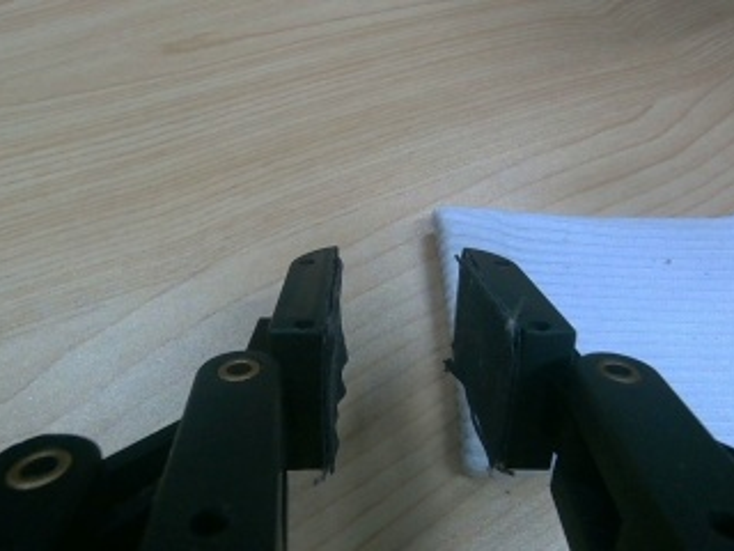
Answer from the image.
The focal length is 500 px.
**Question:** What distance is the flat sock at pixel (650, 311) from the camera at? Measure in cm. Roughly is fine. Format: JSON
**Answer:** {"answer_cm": 14}

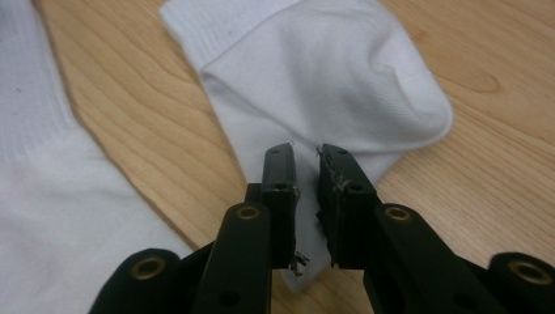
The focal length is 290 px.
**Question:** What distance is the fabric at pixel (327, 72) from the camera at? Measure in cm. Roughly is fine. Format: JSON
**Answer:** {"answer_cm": 10}

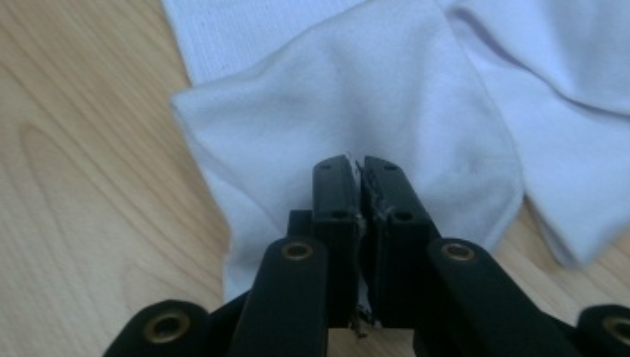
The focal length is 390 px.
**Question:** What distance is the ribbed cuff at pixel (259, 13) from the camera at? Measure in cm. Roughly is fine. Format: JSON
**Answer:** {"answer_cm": 14}

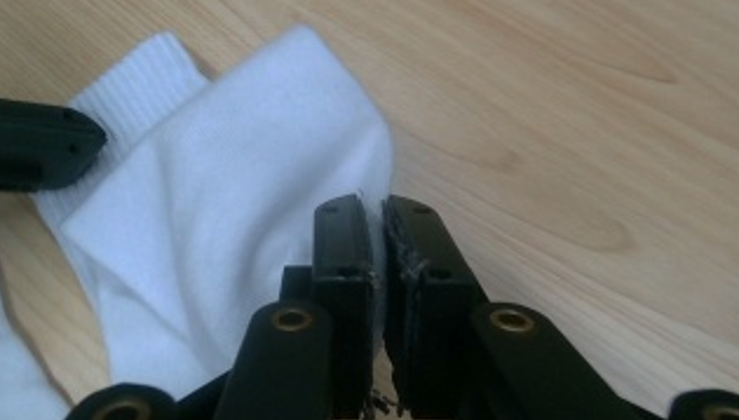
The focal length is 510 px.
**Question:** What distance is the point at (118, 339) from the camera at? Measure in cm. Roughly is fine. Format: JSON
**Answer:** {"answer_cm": 13}

